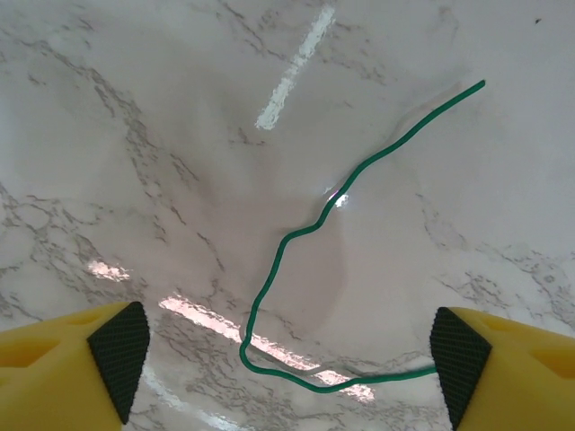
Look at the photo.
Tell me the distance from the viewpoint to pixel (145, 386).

It's about 15.7 centimeters away.

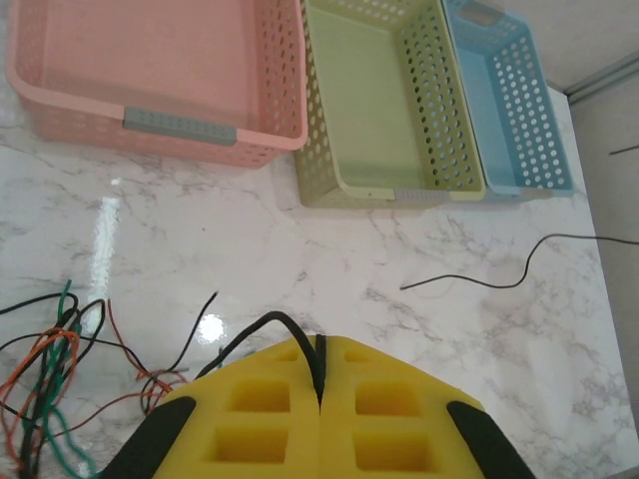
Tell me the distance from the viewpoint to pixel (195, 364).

It's about 32.6 centimeters away.

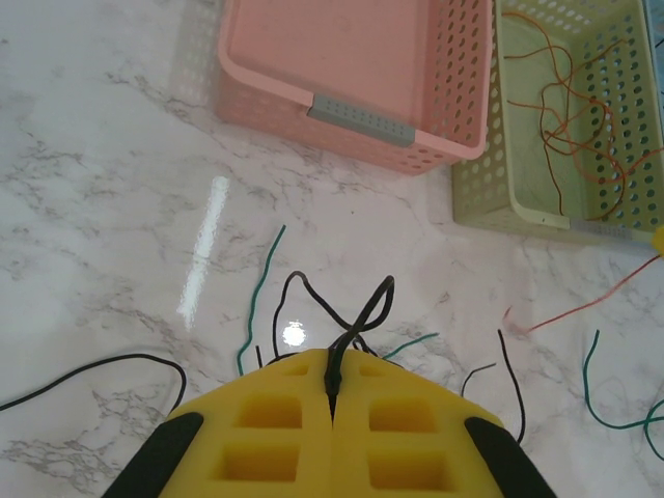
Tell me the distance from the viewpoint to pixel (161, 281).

It's about 28.9 centimeters away.

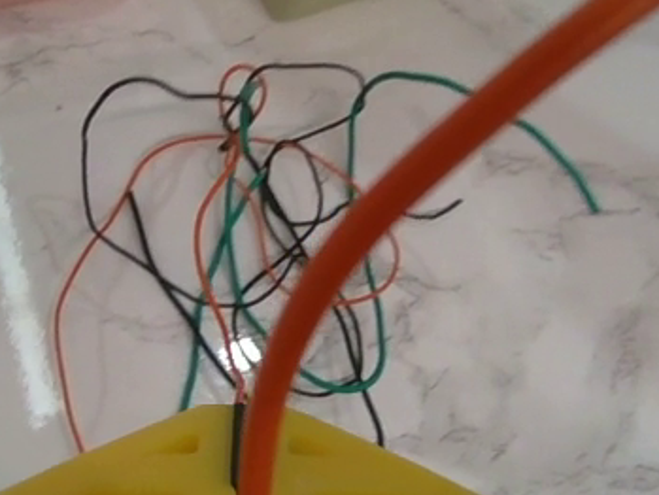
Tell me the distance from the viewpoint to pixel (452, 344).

It's about 32.9 centimeters away.

